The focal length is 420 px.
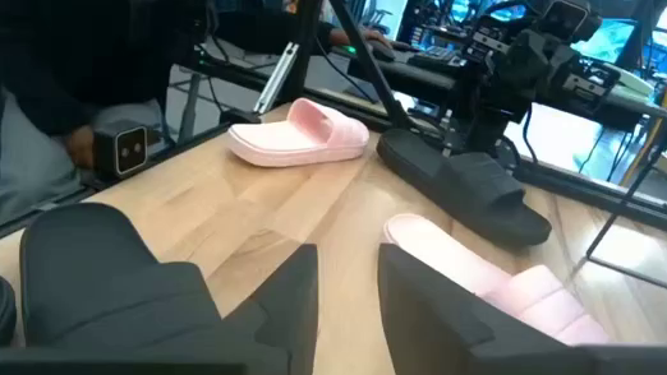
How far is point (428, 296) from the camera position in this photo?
0.248 feet

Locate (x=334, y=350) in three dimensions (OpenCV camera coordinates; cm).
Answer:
(0.0, 11.6, 29.4)

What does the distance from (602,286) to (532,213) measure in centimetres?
10.7

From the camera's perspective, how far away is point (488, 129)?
0.703m

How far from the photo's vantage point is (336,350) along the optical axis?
294 mm

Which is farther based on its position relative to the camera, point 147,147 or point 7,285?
point 147,147

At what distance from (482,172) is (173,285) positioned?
0.412 meters

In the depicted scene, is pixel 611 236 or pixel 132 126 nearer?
pixel 132 126

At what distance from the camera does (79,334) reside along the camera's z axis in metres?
0.203

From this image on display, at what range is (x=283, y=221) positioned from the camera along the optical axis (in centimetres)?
42.3

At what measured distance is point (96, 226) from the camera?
0.295 metres

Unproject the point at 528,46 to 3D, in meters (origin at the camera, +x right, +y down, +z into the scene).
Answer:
(0.236, -0.171, 0.510)

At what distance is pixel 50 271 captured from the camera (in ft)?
0.815

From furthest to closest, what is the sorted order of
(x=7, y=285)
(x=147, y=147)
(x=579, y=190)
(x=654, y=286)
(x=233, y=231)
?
(x=579, y=190), (x=654, y=286), (x=147, y=147), (x=233, y=231), (x=7, y=285)

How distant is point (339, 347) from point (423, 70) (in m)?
0.928

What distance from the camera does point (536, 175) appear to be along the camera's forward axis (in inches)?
28.26

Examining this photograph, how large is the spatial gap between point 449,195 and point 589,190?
0.337 metres

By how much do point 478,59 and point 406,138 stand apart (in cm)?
15.3

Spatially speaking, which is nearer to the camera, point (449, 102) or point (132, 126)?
point (132, 126)

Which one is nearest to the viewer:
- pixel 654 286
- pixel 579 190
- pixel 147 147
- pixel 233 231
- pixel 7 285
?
pixel 7 285

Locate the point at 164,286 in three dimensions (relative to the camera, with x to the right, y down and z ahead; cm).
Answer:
(-10.2, 5.9, 24.3)

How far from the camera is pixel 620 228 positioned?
642 millimetres

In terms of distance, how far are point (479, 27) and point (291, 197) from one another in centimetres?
33.4
